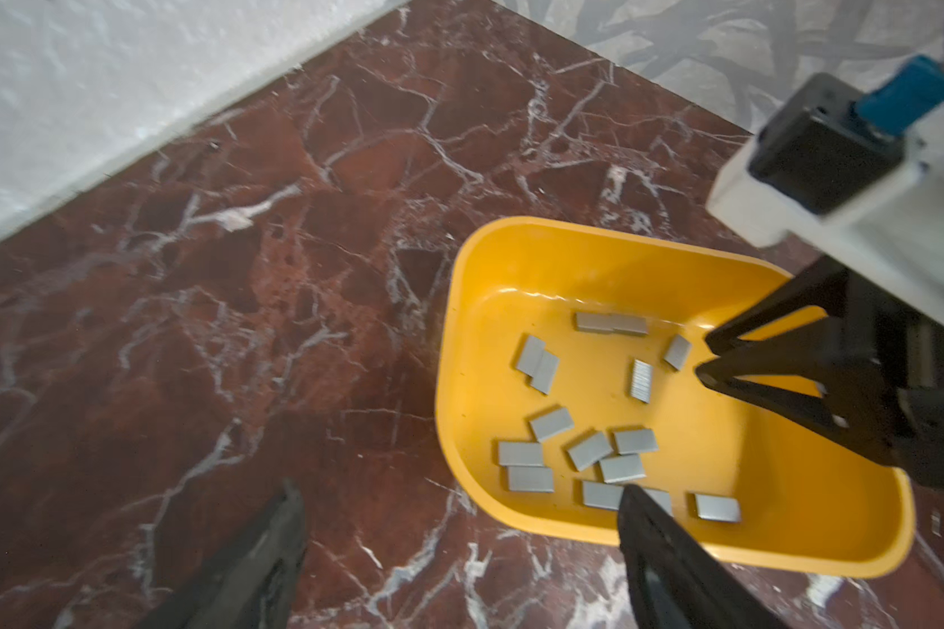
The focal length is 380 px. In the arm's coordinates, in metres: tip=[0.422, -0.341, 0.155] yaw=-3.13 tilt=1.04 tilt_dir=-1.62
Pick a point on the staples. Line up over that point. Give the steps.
Staples: pixel (588, 451)
Going straight down, the gripper lands at: (434, 533)
Error right in the picture ≈ 0.094 m
Error up in the picture ≈ 0.040 m
Picture right, in the arm's axes = (cos(yaw), sin(yaw)) = (cos(-3.13), sin(-3.13)) = (-1.000, -0.012)
Picture up, in the arm's axes = (-sin(yaw), cos(yaw)) = (0.012, -1.000)
Move = error right × picture right + error up × picture up = 0.094 × (-1.000, -0.012) + 0.040 × (0.012, -1.000) = (-0.094, -0.041) m
New position = tip + move = (0.422, -0.341) + (-0.094, -0.041) = (0.328, -0.382) m
Length of the move = √((-0.094)² + (-0.041)²) = 0.103 m
Lined up before moving (within 0.02 m)? 0.103 ≥ 0.02, so no
